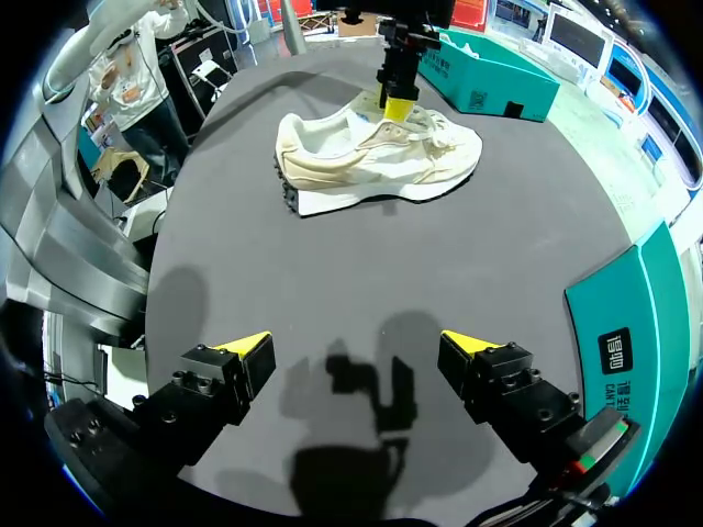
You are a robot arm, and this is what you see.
From where the camera sits, does the point at x=237, y=410 lie nearer than the point at x=213, y=275? (Y/N) Answer: Y
The point at x=365, y=214 to the point at x=300, y=175, how far in mm? A rough figure will do. Just the number. Answer: 97
checking depth order, the point at x=279, y=268 or the point at x=285, y=368 nearer the camera? Answer: point at x=285, y=368
Let me know the depth of the point at x=300, y=175. (Unit: mm) A rough figure will do. Just the number. Answer: 243
What's the camera depth reading for the point at x=477, y=228 in mm? A rough figure will do. Just the number. Answer: 276
Give the depth of the point at x=365, y=214 relative to the camera. (Unit: mm) A rough figure will do. Just the number. Answer: 294
